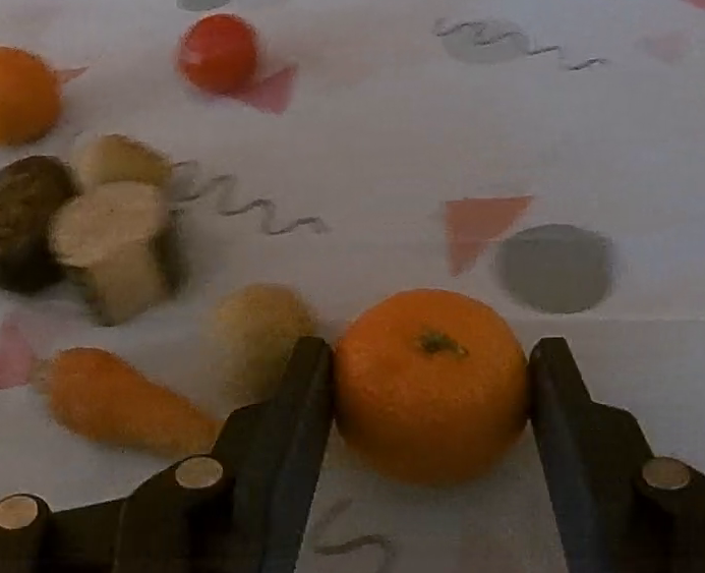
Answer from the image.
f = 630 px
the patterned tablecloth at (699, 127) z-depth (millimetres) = 172
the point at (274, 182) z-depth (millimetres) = 185
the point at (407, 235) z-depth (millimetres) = 166
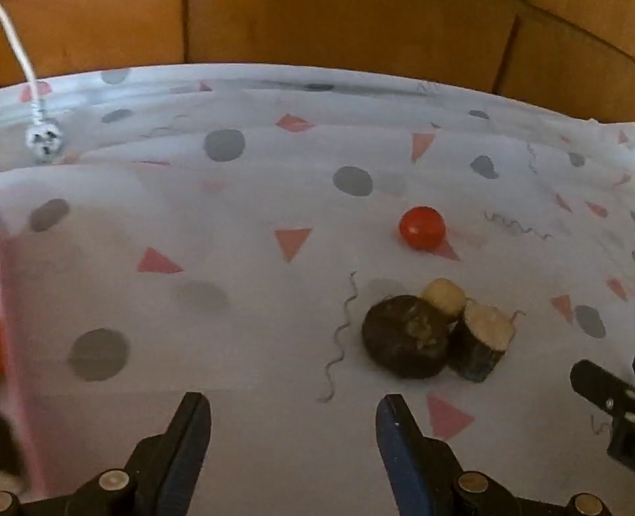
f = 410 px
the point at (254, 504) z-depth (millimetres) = 131
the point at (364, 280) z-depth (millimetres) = 233
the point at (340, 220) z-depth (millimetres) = 268
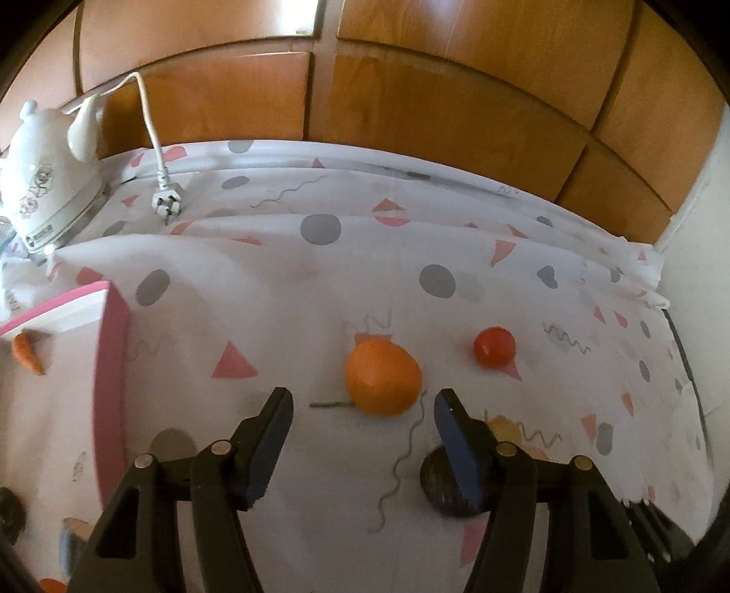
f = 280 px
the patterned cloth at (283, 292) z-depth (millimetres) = 178
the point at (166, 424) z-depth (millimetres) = 114
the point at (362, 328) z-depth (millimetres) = 178
